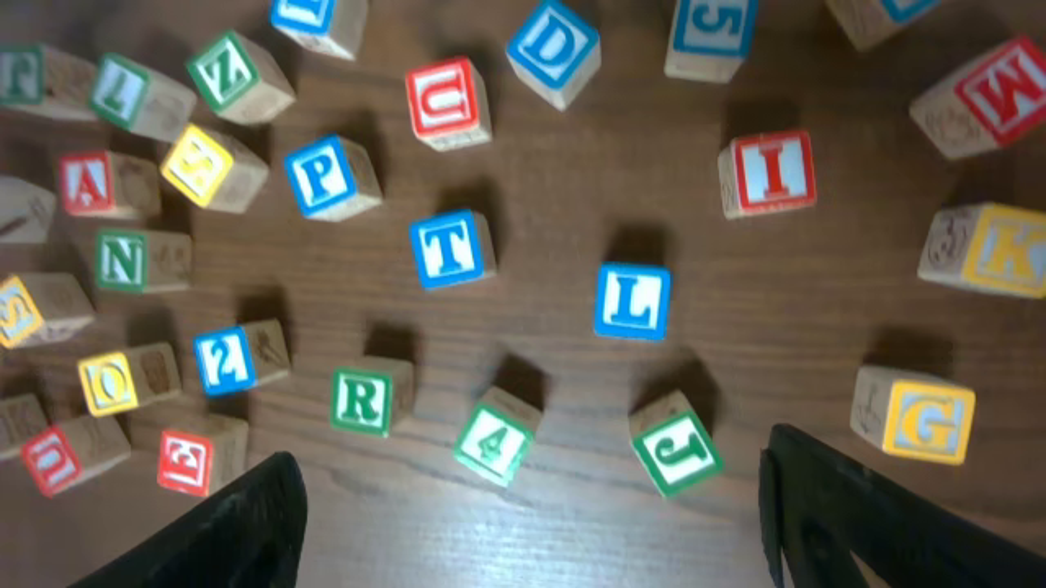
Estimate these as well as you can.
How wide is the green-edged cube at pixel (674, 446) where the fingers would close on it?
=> The green-edged cube at pixel (674, 446) has a width of 0.030 meters.
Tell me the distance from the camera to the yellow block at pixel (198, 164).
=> The camera sees the yellow block at pixel (198, 164) at a depth of 0.256 meters.
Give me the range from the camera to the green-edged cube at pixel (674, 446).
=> The green-edged cube at pixel (674, 446) is at a depth of 0.227 meters.
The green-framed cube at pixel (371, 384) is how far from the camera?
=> The depth of the green-framed cube at pixel (371, 384) is 0.248 meters.
